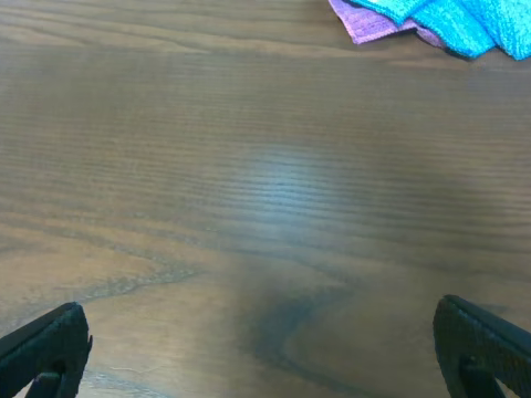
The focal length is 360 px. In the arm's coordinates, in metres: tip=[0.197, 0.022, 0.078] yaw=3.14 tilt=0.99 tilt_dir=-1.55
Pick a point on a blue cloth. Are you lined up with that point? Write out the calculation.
Blue cloth: at (522, 25)
Where the gripper would land, going straight down: (257, 370)
Error right in the image ≈ 0.200 m
Error up in the image ≈ 0.231 m
Image right, in the arm's axes = (cos(yaw), sin(yaw)) = (cos(3.14), sin(3.14)) = (-1.000, 0.002)
Image up, in the arm's axes = (-sin(yaw), cos(yaw)) = (-0.002, -1.000)
Move = error right * image right + error up * image up = 0.200 * (-1.000, 0.002) + 0.231 * (-0.002, -1.000) = (-0.200, -0.231) m
Target = tip + move = (0.197, 0.022) + (-0.200, -0.231) = (-0.003, -0.209) m
Distance to move = sqrt((-0.200)^2 + (-0.231)^2) = 0.306 m
Lined up (within 0.02 m)? 0.306 >= 0.02, so no
